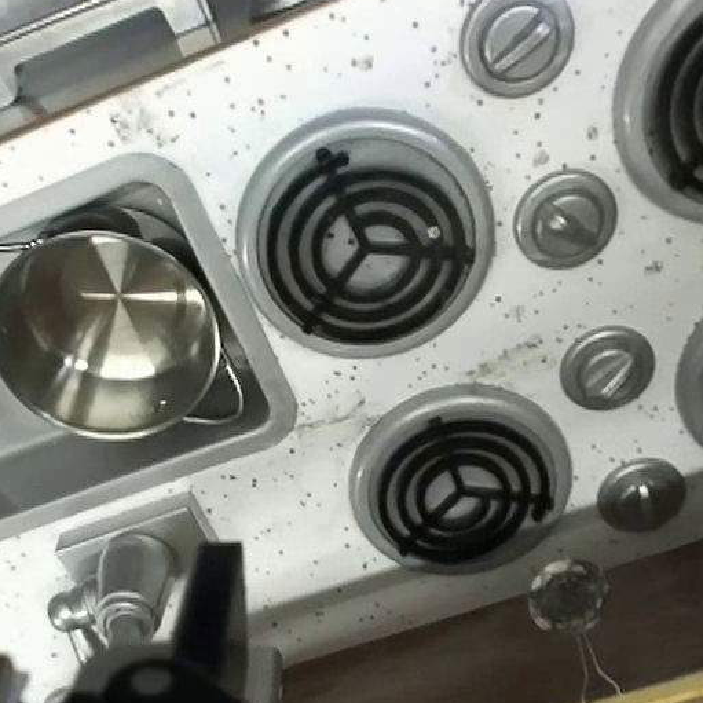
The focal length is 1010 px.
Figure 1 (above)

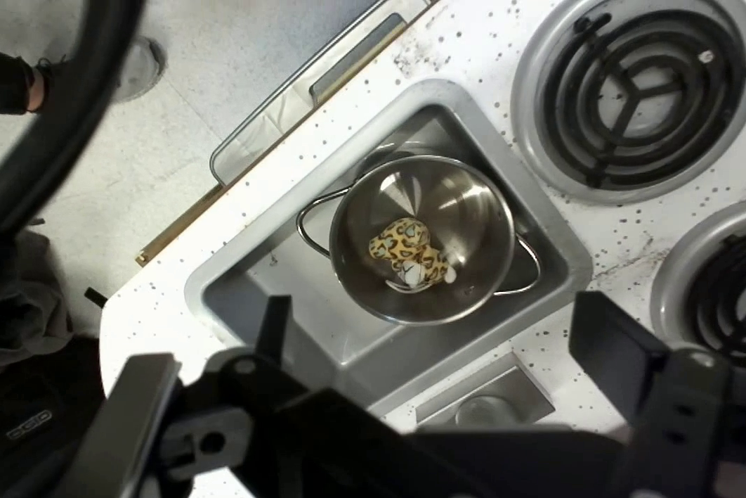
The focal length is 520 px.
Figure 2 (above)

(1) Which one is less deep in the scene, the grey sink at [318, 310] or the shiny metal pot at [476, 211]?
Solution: shiny metal pot
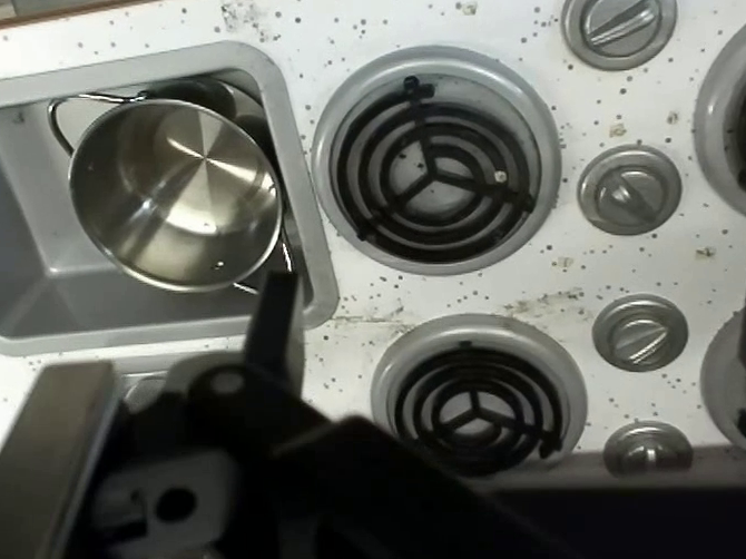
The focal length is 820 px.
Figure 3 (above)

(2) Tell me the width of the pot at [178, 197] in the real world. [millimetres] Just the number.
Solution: 129
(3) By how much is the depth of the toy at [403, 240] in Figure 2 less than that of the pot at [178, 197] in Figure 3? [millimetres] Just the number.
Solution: 131
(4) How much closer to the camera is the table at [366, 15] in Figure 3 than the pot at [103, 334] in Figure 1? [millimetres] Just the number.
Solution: 174
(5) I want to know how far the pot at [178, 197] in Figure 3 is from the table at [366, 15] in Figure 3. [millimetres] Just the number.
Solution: 178
